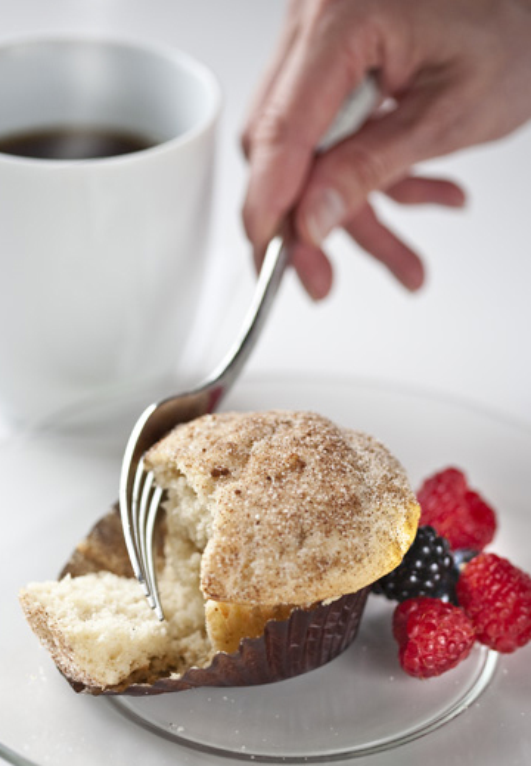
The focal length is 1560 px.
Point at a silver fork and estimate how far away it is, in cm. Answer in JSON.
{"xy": [213, 387], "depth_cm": 41.4}
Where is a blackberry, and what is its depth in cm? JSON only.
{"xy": [422, 570], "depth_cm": 37.0}
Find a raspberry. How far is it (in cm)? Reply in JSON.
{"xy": [431, 636], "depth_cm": 35.7}
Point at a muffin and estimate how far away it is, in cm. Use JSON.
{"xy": [233, 558], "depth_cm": 34.1}
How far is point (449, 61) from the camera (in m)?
0.462
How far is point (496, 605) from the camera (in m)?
0.368
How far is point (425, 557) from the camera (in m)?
0.371
